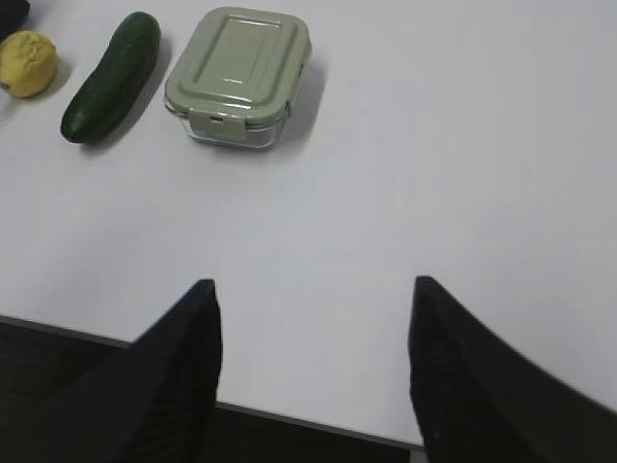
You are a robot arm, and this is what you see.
I want to know how far the surface at (365,404) is from the camera. Roughly is fine.
approximately 33 cm
In this picture, how far from the camera is the surface at (263,225)? Roughly is fine.
approximately 40 cm
What is the distance between the camera and the surface at (615,167)? Roughly is fine.
approximately 44 cm
